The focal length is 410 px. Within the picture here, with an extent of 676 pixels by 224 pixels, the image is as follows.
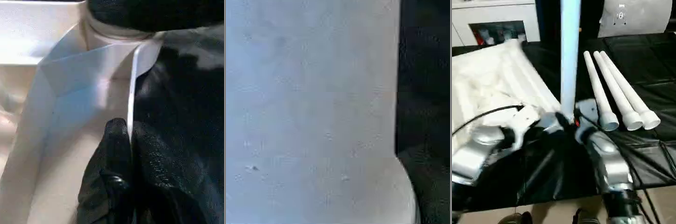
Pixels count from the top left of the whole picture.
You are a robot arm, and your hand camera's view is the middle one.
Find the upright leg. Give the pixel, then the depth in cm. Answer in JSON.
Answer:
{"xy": [268, 83], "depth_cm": 5.5}

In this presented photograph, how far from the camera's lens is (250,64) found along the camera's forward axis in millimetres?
53

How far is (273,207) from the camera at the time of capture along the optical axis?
66 millimetres

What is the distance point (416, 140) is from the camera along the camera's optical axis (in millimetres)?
188

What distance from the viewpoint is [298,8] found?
5.1 cm

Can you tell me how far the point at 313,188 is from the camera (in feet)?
0.21

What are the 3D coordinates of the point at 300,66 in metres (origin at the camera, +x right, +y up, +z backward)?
(-0.005, 0.006, -0.055)

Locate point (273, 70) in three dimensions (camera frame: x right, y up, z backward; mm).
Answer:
(-9, 6, -54)

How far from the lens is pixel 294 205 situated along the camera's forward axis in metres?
0.07

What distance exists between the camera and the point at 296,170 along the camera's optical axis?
0.06m

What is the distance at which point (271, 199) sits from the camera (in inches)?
2.57
